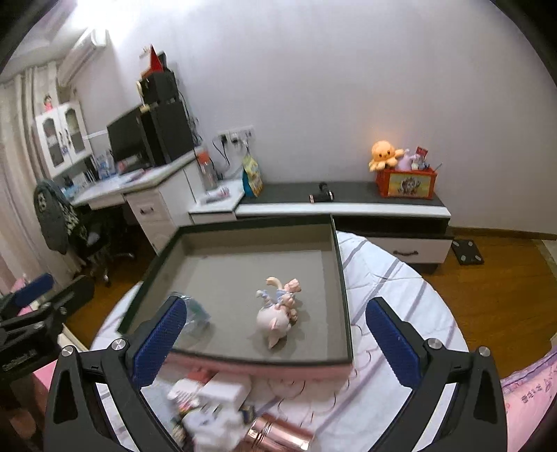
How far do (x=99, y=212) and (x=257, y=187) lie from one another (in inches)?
54.14

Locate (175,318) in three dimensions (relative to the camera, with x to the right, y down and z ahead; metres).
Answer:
(-0.049, 0.040, 0.093)

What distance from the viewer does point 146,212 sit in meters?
1.06

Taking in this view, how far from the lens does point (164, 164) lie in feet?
3.59

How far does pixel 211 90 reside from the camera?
3.495 feet

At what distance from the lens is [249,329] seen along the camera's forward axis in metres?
0.25

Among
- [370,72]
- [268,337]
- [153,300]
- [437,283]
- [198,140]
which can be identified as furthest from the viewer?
[198,140]

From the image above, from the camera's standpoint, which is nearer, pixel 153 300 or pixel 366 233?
pixel 153 300

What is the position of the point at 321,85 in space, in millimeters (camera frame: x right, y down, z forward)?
(258, -837, 941)

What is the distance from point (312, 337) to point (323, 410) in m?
0.09

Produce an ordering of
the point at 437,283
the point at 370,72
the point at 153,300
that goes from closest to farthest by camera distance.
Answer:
the point at 153,300 < the point at 370,72 < the point at 437,283

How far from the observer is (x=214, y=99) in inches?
43.43

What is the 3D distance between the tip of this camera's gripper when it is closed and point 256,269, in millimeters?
210

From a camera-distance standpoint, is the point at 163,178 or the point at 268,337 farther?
the point at 163,178

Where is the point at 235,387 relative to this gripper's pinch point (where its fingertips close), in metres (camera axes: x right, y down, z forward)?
(-0.040, 0.113, 0.045)

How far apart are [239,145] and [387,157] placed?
880 mm

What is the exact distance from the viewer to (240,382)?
0.18 meters

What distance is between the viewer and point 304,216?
34.3cm

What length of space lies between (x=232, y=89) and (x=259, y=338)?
4.316 feet

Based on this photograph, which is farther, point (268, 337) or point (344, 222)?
point (344, 222)

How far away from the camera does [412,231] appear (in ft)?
3.16

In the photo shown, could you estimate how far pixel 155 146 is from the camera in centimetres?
101.8

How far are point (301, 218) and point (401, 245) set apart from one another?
921 mm

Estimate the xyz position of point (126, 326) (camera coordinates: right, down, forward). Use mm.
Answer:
(-199, 119, 220)

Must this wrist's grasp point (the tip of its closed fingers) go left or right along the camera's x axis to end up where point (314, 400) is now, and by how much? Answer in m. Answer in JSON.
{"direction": "right", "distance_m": 0.040}

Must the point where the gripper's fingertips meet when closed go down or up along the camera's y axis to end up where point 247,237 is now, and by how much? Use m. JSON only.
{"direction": "up", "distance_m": 0.038}

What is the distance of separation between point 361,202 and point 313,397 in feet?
3.32
